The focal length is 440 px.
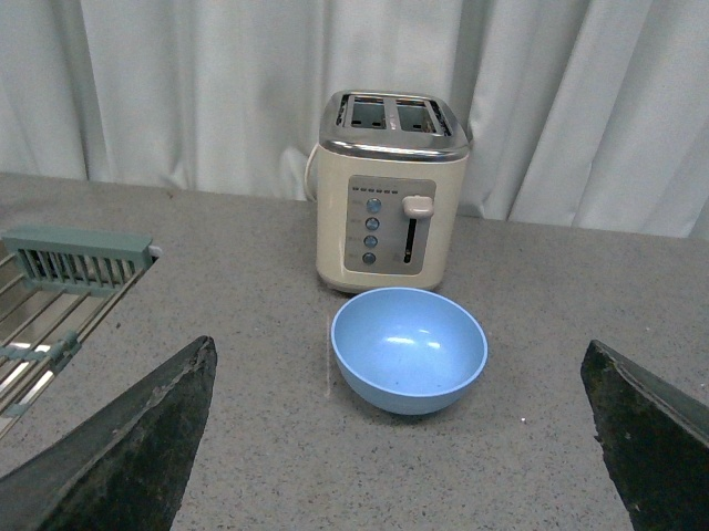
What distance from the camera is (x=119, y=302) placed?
0.488 m

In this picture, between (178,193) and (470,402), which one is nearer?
(470,402)

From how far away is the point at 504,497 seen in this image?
318 millimetres

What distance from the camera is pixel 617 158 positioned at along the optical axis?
25.07 inches

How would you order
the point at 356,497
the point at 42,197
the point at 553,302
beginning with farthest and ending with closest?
the point at 42,197
the point at 553,302
the point at 356,497

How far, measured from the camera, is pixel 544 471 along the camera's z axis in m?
0.337

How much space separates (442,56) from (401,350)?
389 millimetres

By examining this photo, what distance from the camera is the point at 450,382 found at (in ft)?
1.313

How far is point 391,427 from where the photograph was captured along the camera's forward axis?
1.200 ft

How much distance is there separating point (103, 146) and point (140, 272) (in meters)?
0.289

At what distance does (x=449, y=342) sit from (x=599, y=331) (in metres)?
0.194

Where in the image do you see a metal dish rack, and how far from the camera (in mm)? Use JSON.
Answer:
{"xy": [61, 298], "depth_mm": 597}

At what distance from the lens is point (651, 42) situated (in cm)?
55.7

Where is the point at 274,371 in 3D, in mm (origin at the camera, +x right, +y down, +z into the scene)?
(-74, 92, 410)

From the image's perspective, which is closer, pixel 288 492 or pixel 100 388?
pixel 288 492

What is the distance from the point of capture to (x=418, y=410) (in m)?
0.340

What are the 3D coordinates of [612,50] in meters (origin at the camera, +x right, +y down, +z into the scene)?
(0.323, -0.278, 0.548)

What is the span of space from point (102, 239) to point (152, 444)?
596 mm
